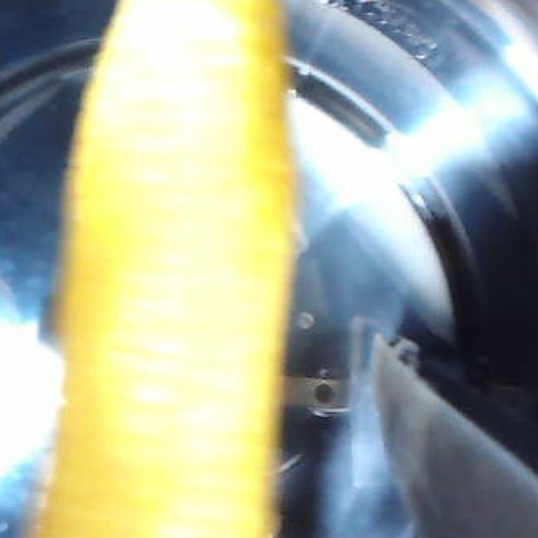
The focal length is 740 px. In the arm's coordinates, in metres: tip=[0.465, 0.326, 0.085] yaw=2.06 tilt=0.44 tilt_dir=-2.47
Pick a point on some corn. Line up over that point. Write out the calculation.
Corn: pixel (177, 301)
Spot straight below the gripper: (187, 359)
Gap right in the picture ≈ 0.001 m
Gap up in the picture ≈ 0.013 m
Picture right, in the arm's axes = (cos(yaw), sin(yaw)) = (cos(2.06), sin(2.06)) = (-0.470, 0.883)
Picture up, in the arm's axes = (-sin(yaw), cos(yaw)) = (-0.883, -0.470)
Move = gap right * picture right + gap up * picture up = 0.001 * (-0.470, 0.883) + 0.013 * (-0.883, -0.470) = (-0.012, -0.005) m
Target = tip + move = (0.465, 0.326) + (-0.012, -0.005) = (0.453, 0.321) m
Length of the move = sqrt((-0.012)^2 + (-0.005)^2) = 0.013 m
Lined up before moving (within 0.02 m)? 0.013 < 0.02, so yes
